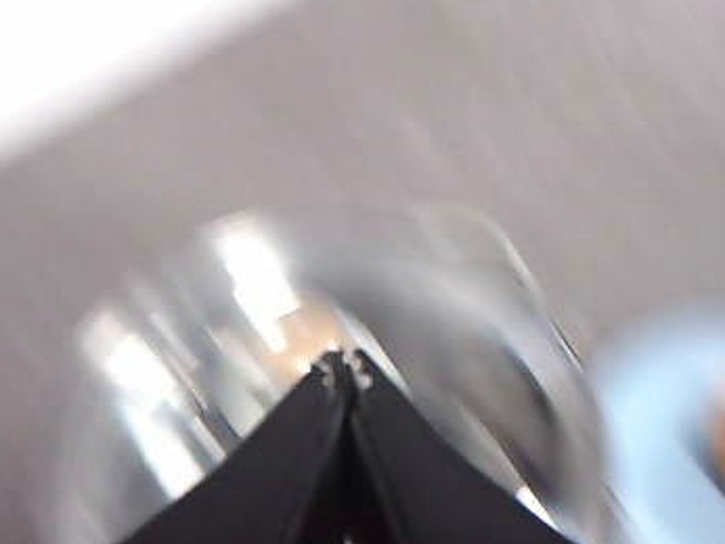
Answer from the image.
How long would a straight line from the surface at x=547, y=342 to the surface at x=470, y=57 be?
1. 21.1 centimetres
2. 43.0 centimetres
2

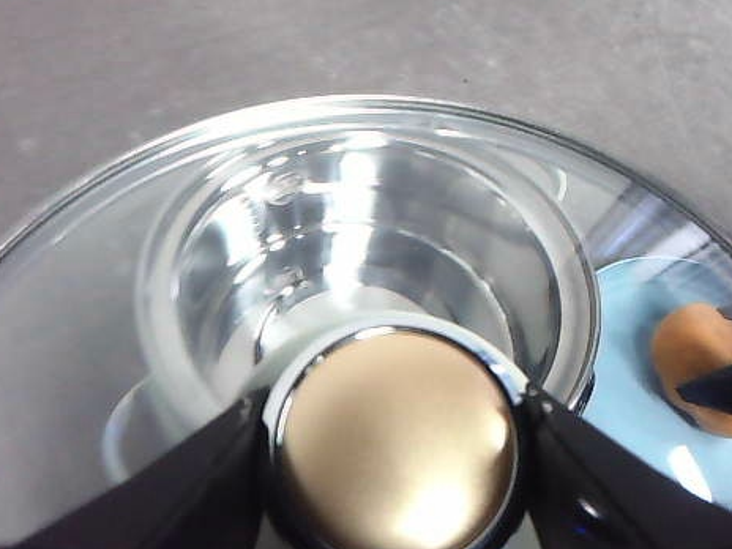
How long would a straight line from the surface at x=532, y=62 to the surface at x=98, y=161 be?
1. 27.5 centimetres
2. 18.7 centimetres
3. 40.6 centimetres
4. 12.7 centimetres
3

